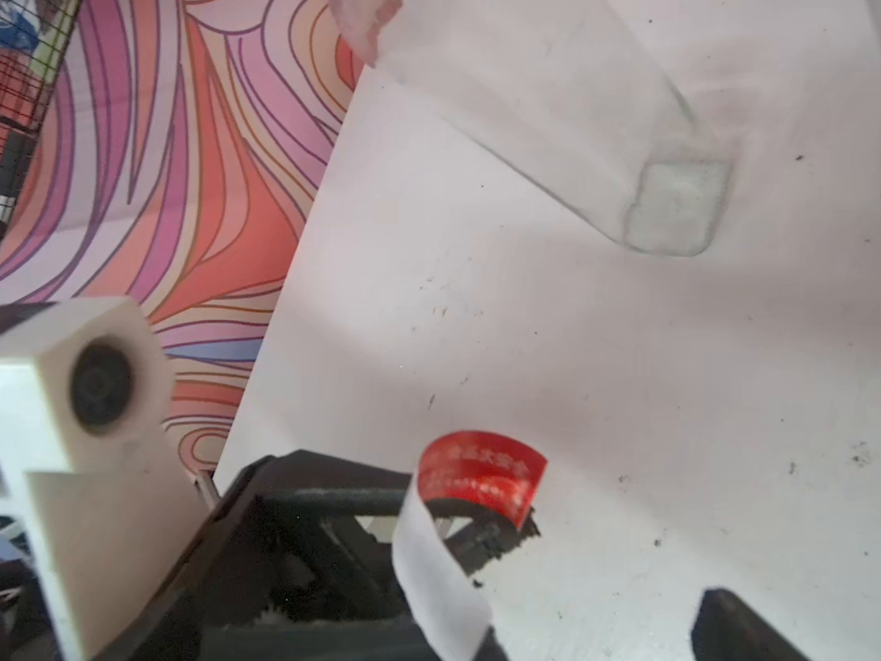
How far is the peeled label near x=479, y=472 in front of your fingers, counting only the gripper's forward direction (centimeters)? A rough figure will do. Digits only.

5

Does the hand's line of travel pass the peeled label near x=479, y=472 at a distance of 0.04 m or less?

yes

